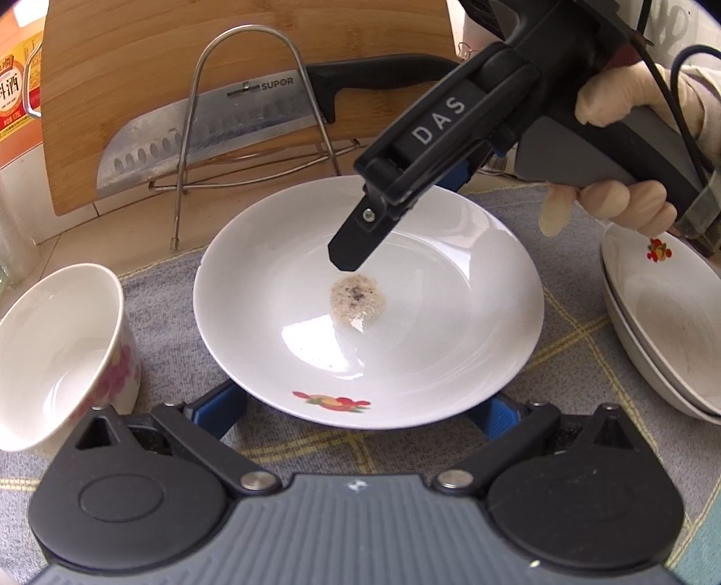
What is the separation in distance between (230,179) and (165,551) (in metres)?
0.313

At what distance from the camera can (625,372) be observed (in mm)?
150

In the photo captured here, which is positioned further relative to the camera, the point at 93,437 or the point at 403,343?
the point at 403,343

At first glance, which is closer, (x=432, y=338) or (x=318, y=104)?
(x=432, y=338)

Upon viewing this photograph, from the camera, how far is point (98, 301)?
13.7 cm

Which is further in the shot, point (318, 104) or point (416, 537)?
point (318, 104)

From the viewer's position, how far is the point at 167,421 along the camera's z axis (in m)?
0.078

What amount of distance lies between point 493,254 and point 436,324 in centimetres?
5.0

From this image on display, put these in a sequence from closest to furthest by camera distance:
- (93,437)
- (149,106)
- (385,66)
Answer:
(93,437) → (149,106) → (385,66)

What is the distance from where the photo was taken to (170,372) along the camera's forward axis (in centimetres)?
15.2

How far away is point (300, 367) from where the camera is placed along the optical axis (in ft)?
0.477

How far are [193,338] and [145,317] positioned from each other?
0.044 m

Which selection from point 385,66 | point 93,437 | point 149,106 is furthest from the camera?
point 385,66

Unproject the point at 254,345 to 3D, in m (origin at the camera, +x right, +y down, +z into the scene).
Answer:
(-0.046, 0.021, 0.145)

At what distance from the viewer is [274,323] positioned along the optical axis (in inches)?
6.44

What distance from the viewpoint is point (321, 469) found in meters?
0.123

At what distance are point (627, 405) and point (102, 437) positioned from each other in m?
0.238

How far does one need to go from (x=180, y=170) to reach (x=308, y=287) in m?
0.131

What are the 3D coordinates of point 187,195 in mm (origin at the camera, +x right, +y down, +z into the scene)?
(-161, -100, 279)

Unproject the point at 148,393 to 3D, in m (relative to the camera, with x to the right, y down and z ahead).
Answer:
(-0.107, 0.048, 0.143)

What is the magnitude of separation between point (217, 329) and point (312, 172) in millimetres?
216

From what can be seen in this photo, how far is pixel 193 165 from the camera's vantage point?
206 millimetres

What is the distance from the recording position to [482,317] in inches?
6.23
